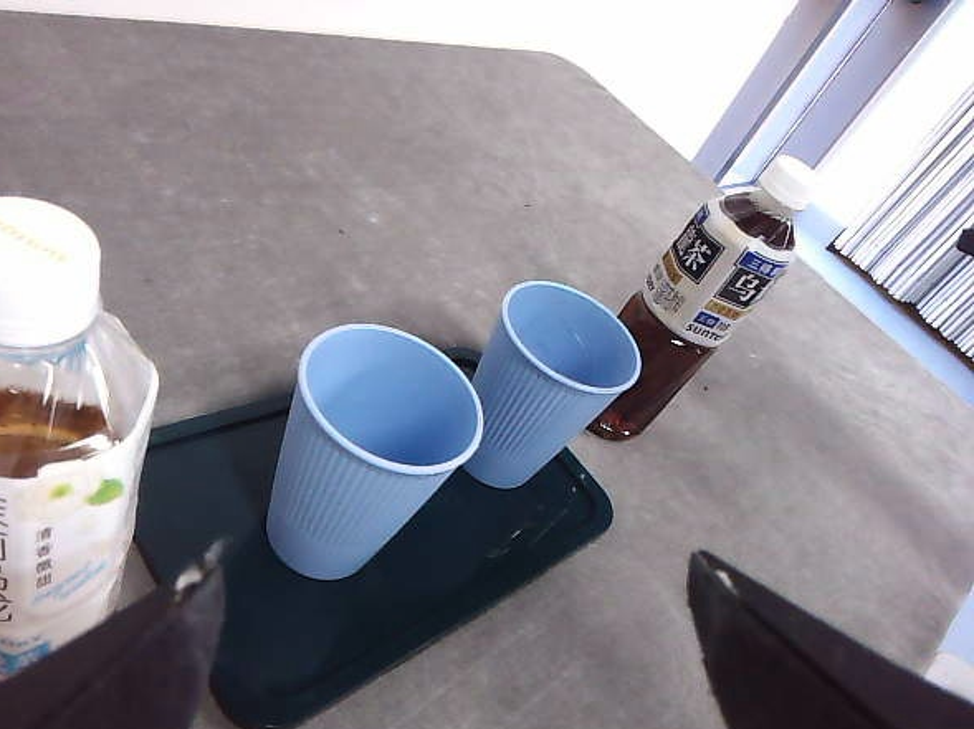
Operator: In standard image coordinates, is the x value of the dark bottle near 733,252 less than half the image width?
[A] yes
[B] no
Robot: [B]
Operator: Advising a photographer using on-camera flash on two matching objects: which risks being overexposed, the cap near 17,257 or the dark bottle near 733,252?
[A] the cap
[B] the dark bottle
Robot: [A]
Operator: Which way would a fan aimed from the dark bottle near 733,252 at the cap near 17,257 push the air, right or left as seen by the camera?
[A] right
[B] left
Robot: [B]
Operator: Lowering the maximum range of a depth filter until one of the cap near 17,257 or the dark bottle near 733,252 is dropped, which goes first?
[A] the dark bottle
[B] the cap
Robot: [A]
